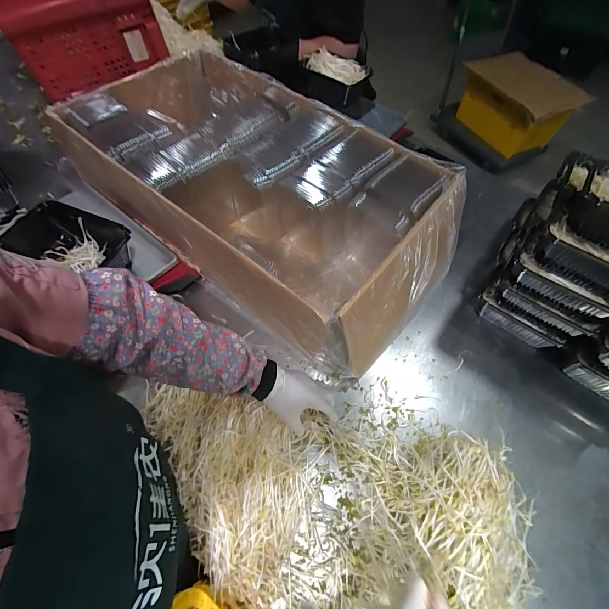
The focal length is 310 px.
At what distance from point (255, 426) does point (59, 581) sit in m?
0.298

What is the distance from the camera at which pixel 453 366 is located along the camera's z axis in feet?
2.004

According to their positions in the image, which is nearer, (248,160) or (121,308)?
(121,308)

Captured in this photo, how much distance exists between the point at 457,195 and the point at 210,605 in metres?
0.698

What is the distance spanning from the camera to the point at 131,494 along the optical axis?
0.274 metres

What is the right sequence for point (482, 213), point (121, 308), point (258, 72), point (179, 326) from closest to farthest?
point (121, 308)
point (179, 326)
point (258, 72)
point (482, 213)

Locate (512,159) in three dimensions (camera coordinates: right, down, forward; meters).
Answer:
(1.399, -0.977, 2.117)

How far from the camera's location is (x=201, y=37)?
0.961 m

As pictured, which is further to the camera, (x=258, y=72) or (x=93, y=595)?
(x=258, y=72)

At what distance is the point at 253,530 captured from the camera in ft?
1.413

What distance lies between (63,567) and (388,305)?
458mm

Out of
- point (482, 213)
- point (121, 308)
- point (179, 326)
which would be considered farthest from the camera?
point (482, 213)

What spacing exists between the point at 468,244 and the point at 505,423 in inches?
17.14

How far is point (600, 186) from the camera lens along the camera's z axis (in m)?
0.434

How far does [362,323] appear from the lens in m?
0.479

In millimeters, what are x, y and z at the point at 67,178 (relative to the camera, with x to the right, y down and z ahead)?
(-625, -332, 829)

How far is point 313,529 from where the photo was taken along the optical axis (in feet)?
1.528

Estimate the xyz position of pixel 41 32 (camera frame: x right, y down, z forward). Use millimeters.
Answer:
(-559, -580, 669)

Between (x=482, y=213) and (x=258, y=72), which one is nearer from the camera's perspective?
(x=258, y=72)

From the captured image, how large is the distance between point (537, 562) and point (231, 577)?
436 millimetres

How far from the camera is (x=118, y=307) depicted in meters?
0.338

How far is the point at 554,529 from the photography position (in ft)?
1.584

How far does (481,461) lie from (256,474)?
33.2cm
